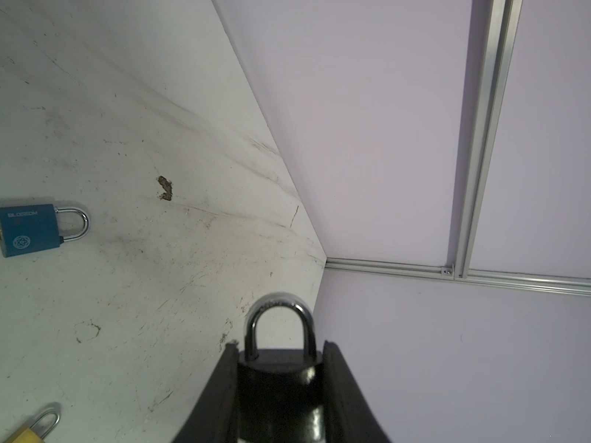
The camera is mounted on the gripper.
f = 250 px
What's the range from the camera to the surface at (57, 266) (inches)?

8.8

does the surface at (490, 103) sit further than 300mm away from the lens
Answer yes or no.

yes

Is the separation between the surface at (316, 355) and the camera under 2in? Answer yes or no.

no

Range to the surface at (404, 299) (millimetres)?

766

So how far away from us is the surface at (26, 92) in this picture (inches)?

7.9

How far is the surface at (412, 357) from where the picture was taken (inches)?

26.6

